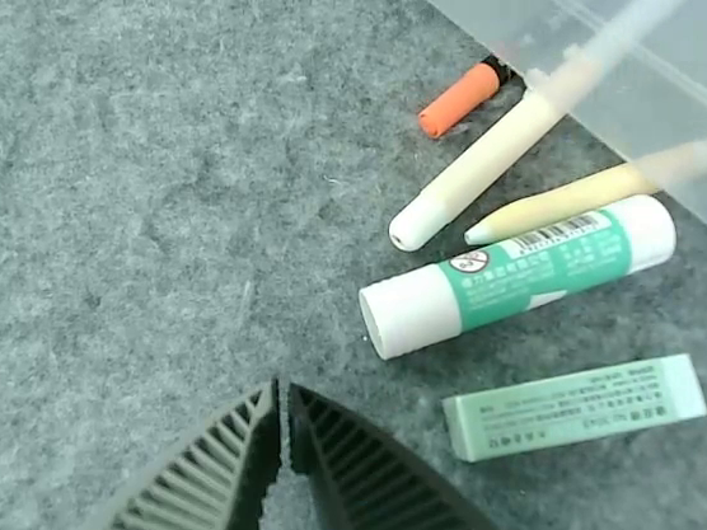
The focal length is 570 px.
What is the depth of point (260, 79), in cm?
18.1
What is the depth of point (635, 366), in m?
0.138
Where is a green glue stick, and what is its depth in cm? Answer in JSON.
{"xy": [421, 308], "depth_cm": 14.0}
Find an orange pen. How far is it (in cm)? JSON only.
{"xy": [481, 83], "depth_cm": 16.8}
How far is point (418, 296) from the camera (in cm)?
14.1
